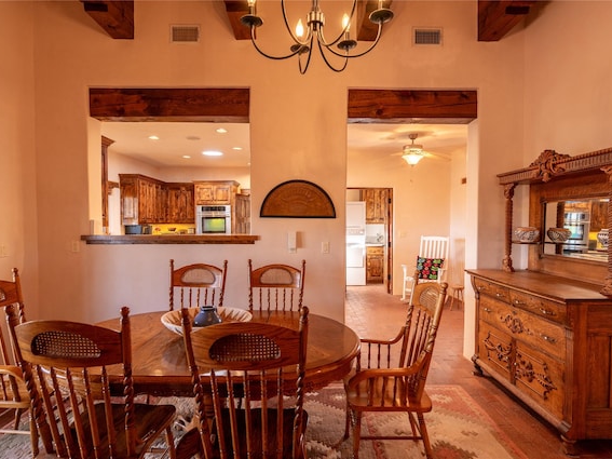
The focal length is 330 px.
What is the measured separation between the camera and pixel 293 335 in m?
1.08

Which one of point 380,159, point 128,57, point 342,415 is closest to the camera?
point 342,415

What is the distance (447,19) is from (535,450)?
339cm

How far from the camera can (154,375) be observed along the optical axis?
1.32 meters

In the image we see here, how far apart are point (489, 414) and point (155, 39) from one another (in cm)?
405

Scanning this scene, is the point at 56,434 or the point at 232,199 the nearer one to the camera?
the point at 56,434

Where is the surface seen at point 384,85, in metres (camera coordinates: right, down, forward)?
(0.71, -1.30, 3.04)

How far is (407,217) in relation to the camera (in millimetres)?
6300

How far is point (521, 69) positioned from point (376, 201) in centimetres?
525

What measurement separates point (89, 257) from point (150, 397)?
4.57 feet

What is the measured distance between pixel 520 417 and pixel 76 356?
108 inches

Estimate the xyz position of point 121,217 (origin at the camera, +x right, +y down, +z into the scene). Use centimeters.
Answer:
(-325, -21, 579)

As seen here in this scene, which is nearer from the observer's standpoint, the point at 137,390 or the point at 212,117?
the point at 137,390

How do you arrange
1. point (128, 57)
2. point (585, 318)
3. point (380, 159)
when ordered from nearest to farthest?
point (585, 318) < point (128, 57) < point (380, 159)

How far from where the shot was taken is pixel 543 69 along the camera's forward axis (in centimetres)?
290

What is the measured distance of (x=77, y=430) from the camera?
116 centimetres

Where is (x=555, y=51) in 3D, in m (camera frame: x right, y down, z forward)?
(2.04, -1.46, 2.79)

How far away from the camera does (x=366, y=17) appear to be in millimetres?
2747

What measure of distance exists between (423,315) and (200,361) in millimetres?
1335

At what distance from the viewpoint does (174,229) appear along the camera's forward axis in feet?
23.5

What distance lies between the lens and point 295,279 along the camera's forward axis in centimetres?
254

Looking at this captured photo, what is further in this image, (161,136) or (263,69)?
(161,136)

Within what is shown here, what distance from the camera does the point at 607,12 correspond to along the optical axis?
2340 millimetres
